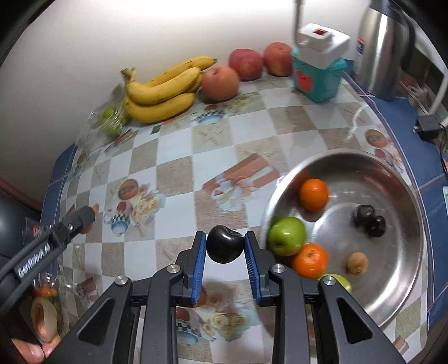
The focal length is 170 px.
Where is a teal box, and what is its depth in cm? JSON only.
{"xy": [318, 84], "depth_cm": 20.5}
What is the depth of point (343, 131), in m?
0.209
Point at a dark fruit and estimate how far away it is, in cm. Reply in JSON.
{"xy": [224, 243], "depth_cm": 11.3}
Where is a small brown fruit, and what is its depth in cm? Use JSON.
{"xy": [358, 262], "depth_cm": 13.0}
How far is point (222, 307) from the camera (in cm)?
17.0
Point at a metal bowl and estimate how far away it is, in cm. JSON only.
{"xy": [357, 177], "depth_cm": 17.6}
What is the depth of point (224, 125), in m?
0.264
